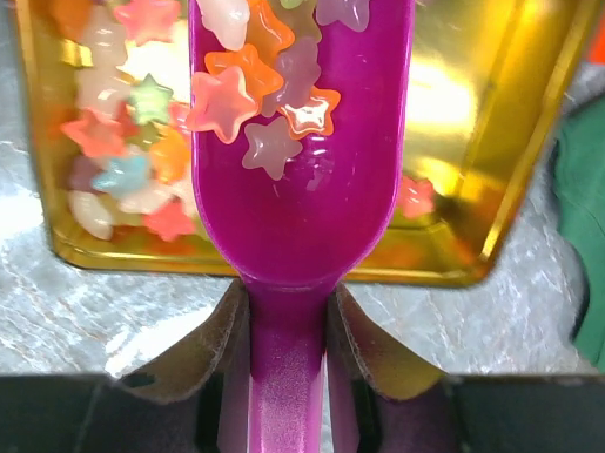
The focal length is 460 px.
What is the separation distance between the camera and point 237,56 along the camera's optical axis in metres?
0.111

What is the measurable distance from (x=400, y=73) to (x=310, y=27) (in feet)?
0.081

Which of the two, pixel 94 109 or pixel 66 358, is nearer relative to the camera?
pixel 94 109

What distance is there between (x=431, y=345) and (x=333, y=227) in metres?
0.243

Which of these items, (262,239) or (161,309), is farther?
(161,309)

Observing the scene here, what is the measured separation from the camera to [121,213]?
0.185 metres

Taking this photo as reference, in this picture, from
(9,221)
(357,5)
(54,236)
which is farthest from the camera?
(9,221)

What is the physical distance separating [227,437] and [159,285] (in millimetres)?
175

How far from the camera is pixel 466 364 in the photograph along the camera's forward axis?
0.355m

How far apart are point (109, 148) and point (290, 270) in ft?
0.332

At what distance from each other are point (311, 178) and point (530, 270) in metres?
0.277

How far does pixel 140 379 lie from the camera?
2.83 inches

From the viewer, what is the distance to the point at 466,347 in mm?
348

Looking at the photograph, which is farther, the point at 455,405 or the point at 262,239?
the point at 262,239

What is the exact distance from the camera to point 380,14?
0.365 feet

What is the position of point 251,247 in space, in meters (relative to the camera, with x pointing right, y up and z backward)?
(-0.013, -0.005, -0.122)

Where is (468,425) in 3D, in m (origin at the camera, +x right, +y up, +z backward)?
(0.012, -0.014, -0.033)

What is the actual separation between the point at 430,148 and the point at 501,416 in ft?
0.704

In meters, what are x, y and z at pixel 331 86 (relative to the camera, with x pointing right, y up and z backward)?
(0.007, 0.036, -0.117)

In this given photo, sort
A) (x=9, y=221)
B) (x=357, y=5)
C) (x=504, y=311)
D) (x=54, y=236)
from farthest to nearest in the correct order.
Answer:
(x=504, y=311) → (x=9, y=221) → (x=54, y=236) → (x=357, y=5)

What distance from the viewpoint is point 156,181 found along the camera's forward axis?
18.4 cm

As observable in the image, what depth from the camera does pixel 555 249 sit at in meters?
0.340

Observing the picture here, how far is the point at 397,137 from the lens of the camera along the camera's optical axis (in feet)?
0.392
